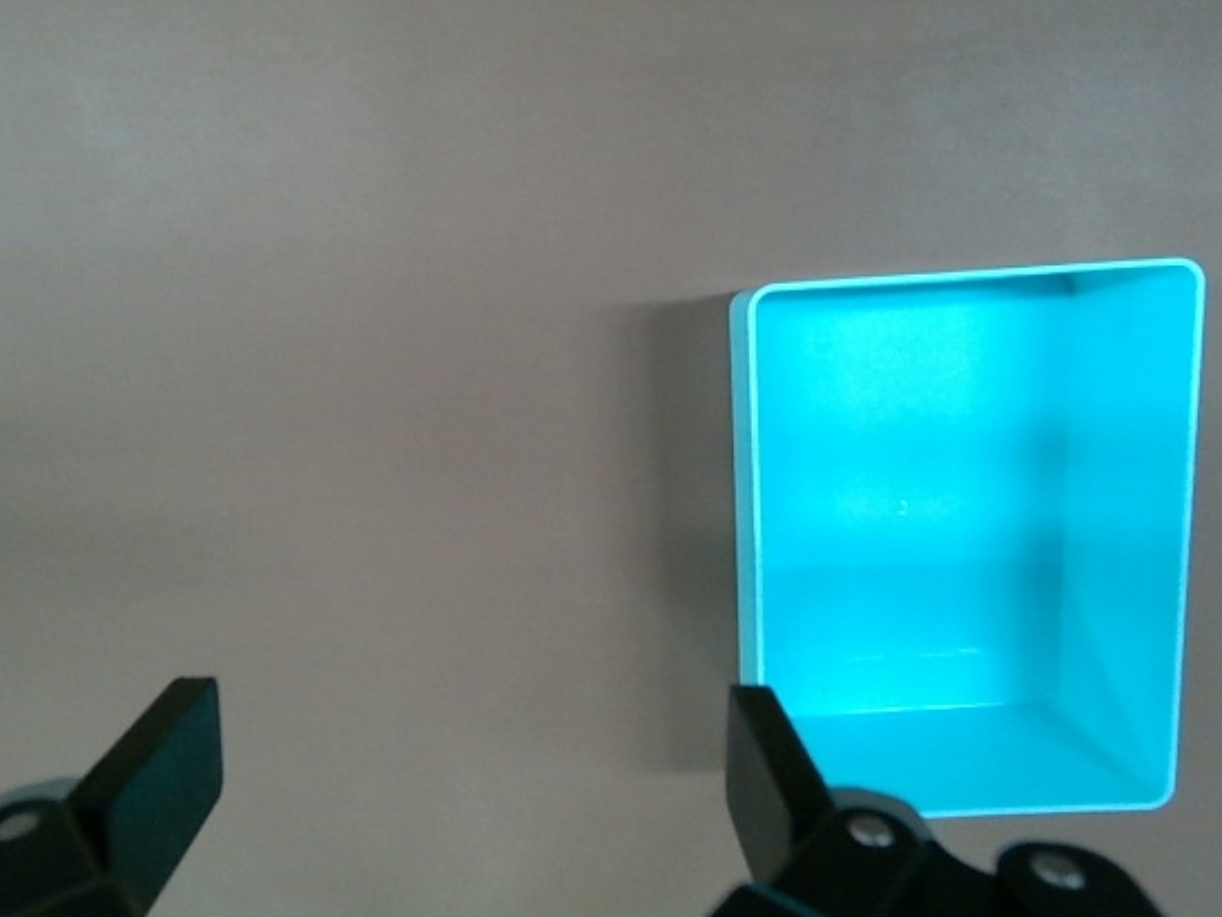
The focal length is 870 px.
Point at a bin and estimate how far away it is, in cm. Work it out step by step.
Pixel: (933, 518)
Edges: (966, 274), (981, 816)
Size in pixels = √((981 - 966)² + (816 - 274)²) = 542 px
Real size ≈ 32.3 cm
Depth = focal length × real size / size in pixels = 870 × 32.3 / 542 = 51.8 cm
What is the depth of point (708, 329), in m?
0.56
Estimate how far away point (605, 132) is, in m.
0.54
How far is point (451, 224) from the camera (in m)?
0.55
